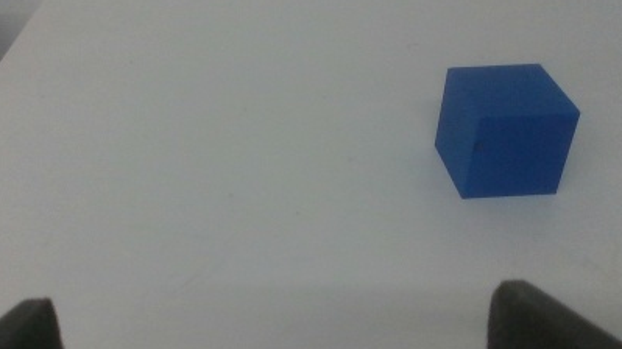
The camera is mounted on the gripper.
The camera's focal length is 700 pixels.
camera depth of pixel column 317, row 323 ... 30.1 cm
measured depth of pixel column 484, row 100 ... 35.5 cm
depth to pixel column 22, row 120 ... 42.5 cm
measured depth of pixel column 173, row 0 ... 58.4 cm
nearest pick (pixel column 470, row 75, pixel column 307, row 95) ... pixel column 470, row 75
pixel column 5, row 94 camera range ... 45.2 cm
